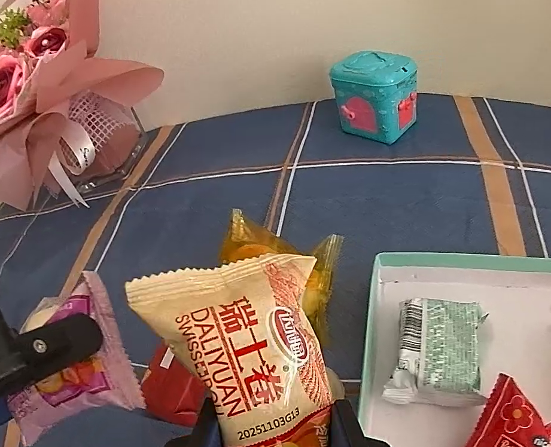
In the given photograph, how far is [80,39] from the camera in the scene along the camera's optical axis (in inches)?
13.32

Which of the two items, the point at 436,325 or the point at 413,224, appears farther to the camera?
the point at 413,224

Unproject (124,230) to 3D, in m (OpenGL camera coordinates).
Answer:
(-0.169, -0.002, -0.390)

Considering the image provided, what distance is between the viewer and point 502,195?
11.51 inches

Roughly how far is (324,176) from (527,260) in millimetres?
205

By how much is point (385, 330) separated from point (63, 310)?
195 mm

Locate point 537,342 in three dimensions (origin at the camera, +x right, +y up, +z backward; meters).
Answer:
(0.180, -0.069, -0.194)

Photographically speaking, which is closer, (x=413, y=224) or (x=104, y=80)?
(x=413, y=224)

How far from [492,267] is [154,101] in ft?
1.662

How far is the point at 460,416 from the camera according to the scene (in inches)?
6.96

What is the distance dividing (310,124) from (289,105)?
0.073 metres

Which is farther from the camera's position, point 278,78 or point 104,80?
point 278,78

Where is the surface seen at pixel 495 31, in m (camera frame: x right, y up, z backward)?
(0.267, 0.263, -0.359)

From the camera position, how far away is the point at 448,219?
288 millimetres

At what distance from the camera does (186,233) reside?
1.161ft

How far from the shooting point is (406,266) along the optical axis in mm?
245

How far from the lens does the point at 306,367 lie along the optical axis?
0.108m

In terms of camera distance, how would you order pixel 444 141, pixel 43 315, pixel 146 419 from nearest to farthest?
pixel 146 419 → pixel 43 315 → pixel 444 141

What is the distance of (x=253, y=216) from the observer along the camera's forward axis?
0.344 meters

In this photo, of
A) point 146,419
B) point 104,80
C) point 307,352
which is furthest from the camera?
point 104,80

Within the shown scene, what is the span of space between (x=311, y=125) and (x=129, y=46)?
11.50 inches

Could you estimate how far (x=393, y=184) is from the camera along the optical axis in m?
0.331

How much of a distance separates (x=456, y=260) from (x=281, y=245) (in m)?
0.124
